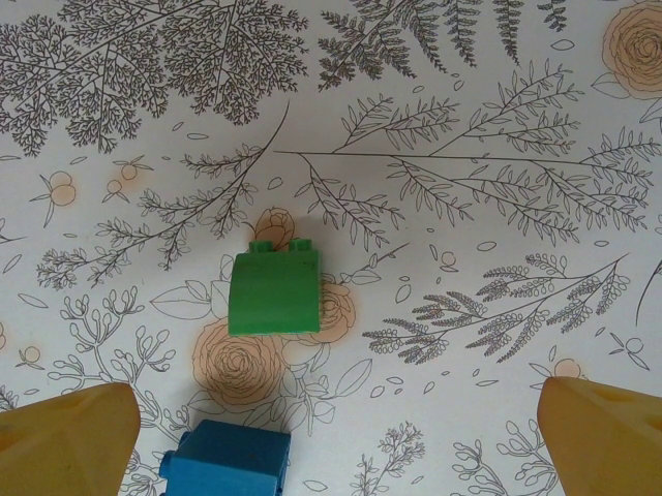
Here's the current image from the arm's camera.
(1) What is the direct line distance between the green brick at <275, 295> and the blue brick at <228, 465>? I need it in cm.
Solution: 6.1cm.
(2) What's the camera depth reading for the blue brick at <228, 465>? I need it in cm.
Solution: 13.8cm.
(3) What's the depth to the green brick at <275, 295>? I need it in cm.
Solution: 14.2cm.
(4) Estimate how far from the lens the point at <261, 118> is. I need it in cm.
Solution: 17.1cm.
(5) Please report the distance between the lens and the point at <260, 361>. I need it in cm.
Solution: 16.9cm.
